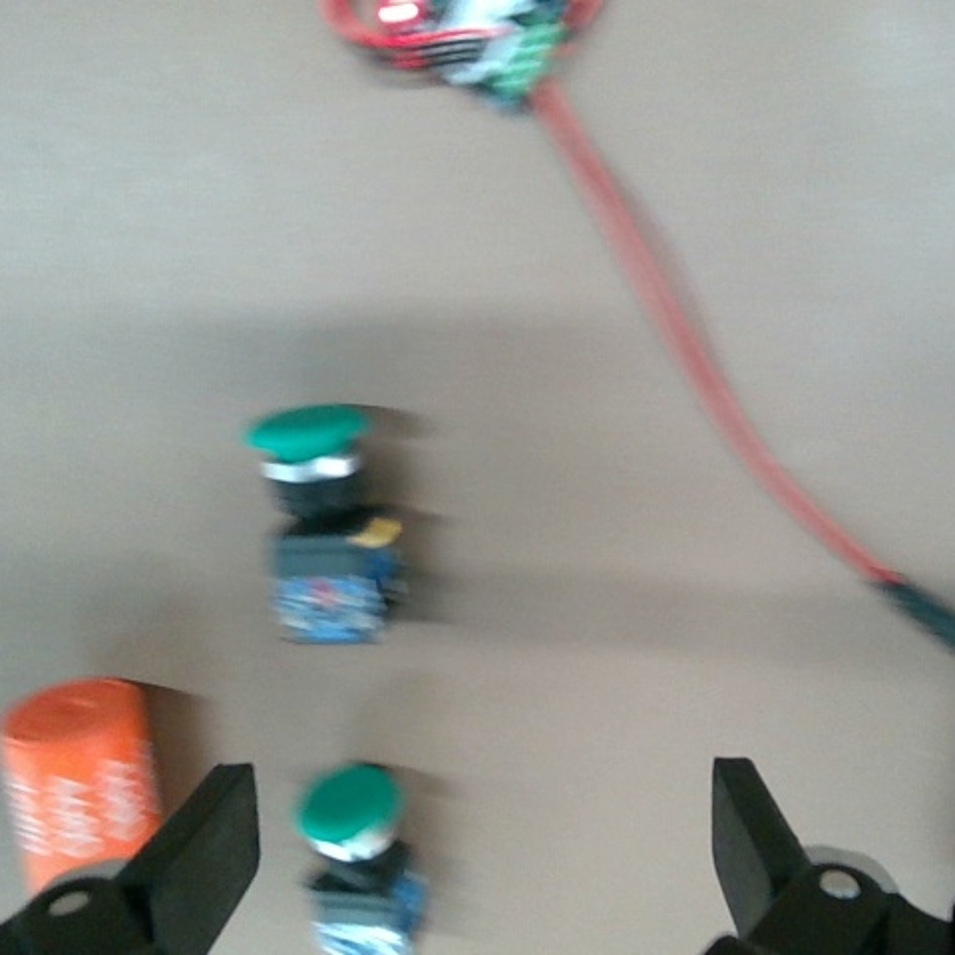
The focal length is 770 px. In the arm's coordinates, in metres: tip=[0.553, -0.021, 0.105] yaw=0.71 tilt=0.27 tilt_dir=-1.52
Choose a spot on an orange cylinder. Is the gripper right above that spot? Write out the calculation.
Orange cylinder: pixel (74, 741)
Where the gripper would land: (561, 566)
Gap right in the image ≈ -0.177 m
Gap up in the image ≈ -0.062 m
Image right, in the arm's axes = (cos(yaw), sin(yaw)) = (cos(0.71), sin(0.71)) = (0.758, 0.652)
Image up, in the arm's axes = (-sin(yaw), cos(yaw)) = (-0.652, 0.758)
Move = gap right × image right + gap up × image up = -0.177 × (0.758, 0.652) + (-0.062) × (-0.652, 0.758) = (-0.094, -0.162) m
Goal = tip + move = (0.553, -0.021) + (-0.094, -0.162) = (0.459, -0.183) m
Length of the move = √((-0.094)² + (-0.162)²) = 0.187 m
Lined up (within 0.02 m)? 0.187 ≥ 0.02, so no
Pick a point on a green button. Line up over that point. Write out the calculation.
Green button: pixel (313, 432)
Where the gripper would land: (561, 566)
Gap right in the image ≈ -0.076 m
Gap up in the image ≈ 0.053 m
Image right, in the arm's axes = (cos(yaw), sin(yaw)) = (cos(0.71), sin(0.71)) = (0.758, 0.652)
Image up, in the arm's axes = (-sin(yaw), cos(yaw)) = (-0.652, 0.758)
Move = gap right × image right + gap up × image up = -0.076 × (0.758, 0.652) + 0.053 × (-0.652, 0.758) = (-0.092, -0.009) m
Goal = tip + move = (0.553, -0.021) + (-0.092, -0.009) = (0.461, -0.030) m
Length of the move = √((-0.092)² + (-0.009)²) = 0.092 m
Lined up before the move (within 0.02 m)? 0.092 ≥ 0.02, so no
